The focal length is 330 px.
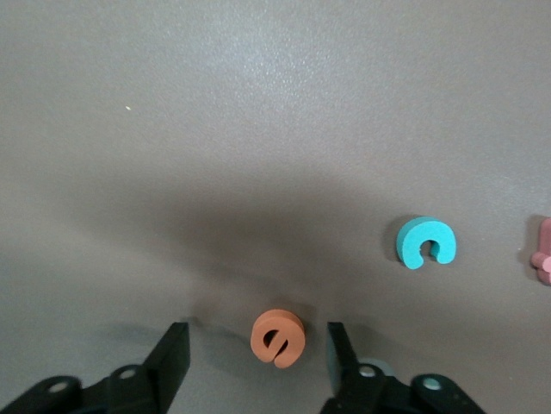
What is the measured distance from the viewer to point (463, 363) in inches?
6.49

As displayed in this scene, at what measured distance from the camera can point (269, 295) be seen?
0.156 metres

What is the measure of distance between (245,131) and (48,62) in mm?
84

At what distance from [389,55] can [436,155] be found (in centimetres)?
4.6

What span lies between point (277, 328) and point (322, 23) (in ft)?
0.429

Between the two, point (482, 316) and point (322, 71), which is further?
point (482, 316)

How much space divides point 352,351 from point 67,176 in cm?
13.9

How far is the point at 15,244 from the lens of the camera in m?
0.149

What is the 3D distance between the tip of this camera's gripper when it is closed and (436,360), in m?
0.090

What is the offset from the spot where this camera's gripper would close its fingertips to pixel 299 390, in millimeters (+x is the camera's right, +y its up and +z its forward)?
(21, -28, 3)

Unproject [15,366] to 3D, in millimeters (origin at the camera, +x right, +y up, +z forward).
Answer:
(-128, -76, 162)

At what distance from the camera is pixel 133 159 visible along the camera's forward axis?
142 mm

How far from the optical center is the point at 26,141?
140mm

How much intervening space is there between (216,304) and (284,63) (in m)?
0.110

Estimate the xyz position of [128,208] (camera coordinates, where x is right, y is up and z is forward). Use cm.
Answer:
(-6.6, 0.1, 14.7)

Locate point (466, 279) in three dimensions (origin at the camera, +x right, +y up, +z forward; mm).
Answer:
(88, -32, 156)

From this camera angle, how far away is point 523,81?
5.44 inches

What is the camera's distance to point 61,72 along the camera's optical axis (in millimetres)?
135

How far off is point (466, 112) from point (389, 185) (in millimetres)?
44

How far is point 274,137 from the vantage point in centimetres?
14.2

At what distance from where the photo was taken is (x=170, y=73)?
13.6 cm

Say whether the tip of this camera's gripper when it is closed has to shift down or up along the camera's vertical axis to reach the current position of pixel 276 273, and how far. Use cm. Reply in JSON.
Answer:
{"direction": "up", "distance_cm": 3.3}

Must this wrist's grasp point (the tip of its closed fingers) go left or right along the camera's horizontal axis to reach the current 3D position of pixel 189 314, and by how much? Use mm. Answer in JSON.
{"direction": "left", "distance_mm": 31}
